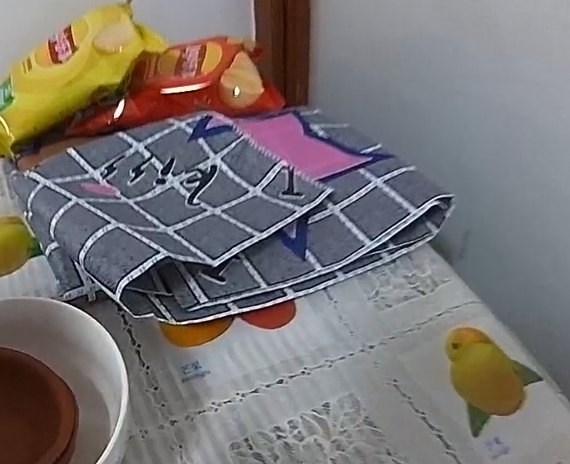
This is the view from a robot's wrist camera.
> Need depth of the spot at pixel 57,91 from the camera. Use a full sentence.
As far as I can tell, the spot at pixel 57,91 is 40.1 cm from the camera.
> which one is more distant the spot at pixel 235,70 or the spot at pixel 399,310
Use a full sentence.
Comparing the spot at pixel 399,310 and the spot at pixel 235,70, the more distant object is the spot at pixel 235,70.
> distance the spot at pixel 47,419 and the spot at pixel 399,310
Use a full sentence.
The distance of the spot at pixel 47,419 from the spot at pixel 399,310 is about 21.7 cm.
> Please tell me whether the spot at pixel 287,110 or the spot at pixel 47,419 is farther from the camera. Use a full sentence.
Of the spot at pixel 287,110 and the spot at pixel 47,419, the camera is farther from the spot at pixel 287,110.
> Estimate the distance from the camera to the spot at pixel 417,113. Use a full sentence.
From the lens, the spot at pixel 417,113 is about 51.6 cm away.
> Estimate the distance from the camera to the spot at pixel 544,444. Use a full sentence.
Along the camera's viewing axis, the spot at pixel 544,444 is 24.4 cm out.
